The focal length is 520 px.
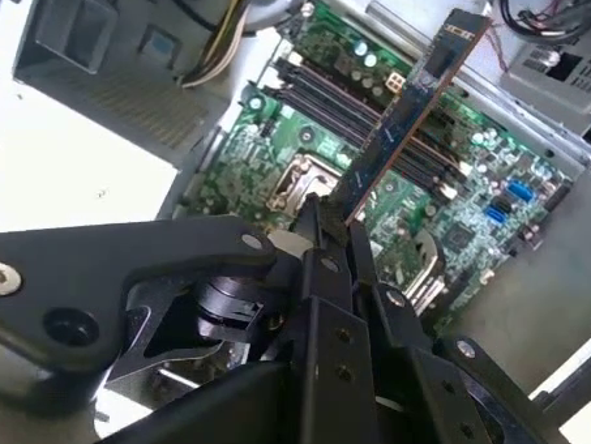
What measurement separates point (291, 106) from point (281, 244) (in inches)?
10.32

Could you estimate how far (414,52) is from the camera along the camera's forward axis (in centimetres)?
36.8

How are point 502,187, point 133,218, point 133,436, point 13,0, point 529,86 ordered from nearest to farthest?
point 133,436
point 13,0
point 133,218
point 529,86
point 502,187

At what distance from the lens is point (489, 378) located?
105mm

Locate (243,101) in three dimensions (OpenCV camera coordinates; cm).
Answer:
(-3.8, -8.8, 38.7)

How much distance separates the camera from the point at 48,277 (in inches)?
2.89

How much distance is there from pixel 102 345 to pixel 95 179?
0.678 feet

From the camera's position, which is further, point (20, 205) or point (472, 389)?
point (20, 205)

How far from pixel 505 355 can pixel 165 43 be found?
1.086 ft

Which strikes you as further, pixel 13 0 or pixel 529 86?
pixel 529 86

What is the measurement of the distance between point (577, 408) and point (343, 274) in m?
0.24

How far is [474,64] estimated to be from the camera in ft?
1.23

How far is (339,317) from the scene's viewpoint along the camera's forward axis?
0.10 meters

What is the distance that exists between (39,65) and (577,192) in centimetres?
36.2

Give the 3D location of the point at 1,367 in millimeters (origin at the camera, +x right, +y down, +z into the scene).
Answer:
(-36, 18, 62)

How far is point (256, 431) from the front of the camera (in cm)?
7.2

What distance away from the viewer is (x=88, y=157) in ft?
0.83

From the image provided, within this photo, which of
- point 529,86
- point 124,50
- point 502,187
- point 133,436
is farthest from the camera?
point 502,187

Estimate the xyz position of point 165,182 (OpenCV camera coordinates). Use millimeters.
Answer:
(-64, -19, 257)

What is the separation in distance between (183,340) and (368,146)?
0.09 metres

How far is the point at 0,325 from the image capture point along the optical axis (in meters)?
0.06

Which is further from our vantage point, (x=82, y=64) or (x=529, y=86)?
(x=529, y=86)

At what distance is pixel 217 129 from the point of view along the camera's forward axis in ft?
1.29
